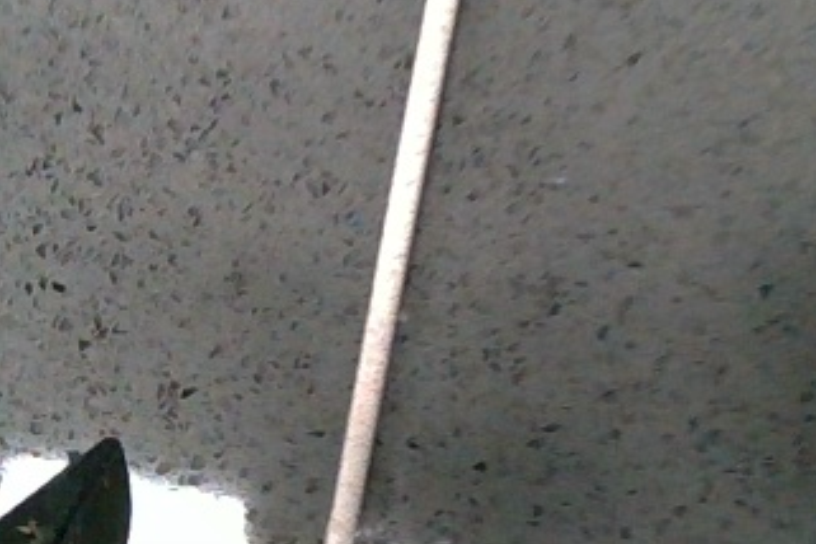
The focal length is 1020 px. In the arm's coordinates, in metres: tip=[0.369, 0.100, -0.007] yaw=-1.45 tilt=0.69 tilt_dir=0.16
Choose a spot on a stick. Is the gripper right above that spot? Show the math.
Stick: pixel (369, 380)
Where the gripper would land: (497, 439)
Gap right in the picture ≈ -0.025 m
Gap up in the picture ≈ 0.011 m
Picture right, in the arm's axes = (cos(yaw), sin(yaw)) = (cos(-1.45), sin(-1.45)) = (0.121, -0.993)
Picture up, in the arm's axes = (-sin(yaw), cos(yaw)) = (0.993, 0.121)
Move = gap right · picture right + gap up · picture up = -0.025 · (0.121, -0.993) + 0.011 · (0.993, 0.121) = (0.008, 0.026) m
Target = tip + move = (0.369, 0.100) + (0.008, 0.026) = (0.377, 0.126) m
Distance to move = √(0.008² + 0.026²) = 0.027 m
Lined up (within 0.02 m)? 0.027 ≥ 0.02, so no
